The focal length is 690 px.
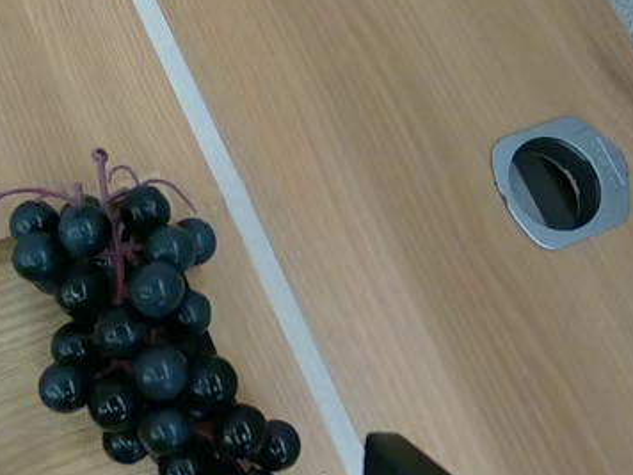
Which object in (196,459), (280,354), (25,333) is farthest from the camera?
(280,354)

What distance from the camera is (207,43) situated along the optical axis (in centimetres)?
36.7

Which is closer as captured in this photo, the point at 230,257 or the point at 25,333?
the point at 25,333

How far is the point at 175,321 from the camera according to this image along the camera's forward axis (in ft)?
0.87

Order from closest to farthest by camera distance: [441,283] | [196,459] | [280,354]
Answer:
[196,459] → [280,354] → [441,283]

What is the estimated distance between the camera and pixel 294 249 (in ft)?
1.13

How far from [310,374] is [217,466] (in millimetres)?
81

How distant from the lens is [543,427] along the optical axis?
34.6 centimetres

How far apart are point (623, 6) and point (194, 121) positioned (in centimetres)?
27.2

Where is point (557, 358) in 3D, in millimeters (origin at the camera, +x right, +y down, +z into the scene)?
(122, 62, 361)

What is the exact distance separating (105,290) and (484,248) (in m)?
0.20

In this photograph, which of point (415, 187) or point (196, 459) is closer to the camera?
point (196, 459)

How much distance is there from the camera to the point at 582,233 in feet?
1.27

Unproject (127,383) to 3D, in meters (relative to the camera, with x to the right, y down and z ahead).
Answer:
(-0.071, 0.055, 0.251)

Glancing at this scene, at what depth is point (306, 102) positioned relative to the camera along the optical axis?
37.2 cm

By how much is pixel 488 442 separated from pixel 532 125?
179 mm

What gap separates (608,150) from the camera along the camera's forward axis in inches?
16.13

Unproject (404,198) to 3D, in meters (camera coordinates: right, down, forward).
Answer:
(0.045, -0.020, 0.368)

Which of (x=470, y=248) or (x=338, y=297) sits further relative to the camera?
(x=470, y=248)

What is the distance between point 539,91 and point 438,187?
0.09 meters

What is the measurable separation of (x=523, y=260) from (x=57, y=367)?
0.795 ft

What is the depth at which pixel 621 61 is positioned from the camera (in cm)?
43.4

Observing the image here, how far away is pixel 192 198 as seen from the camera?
1.110 feet
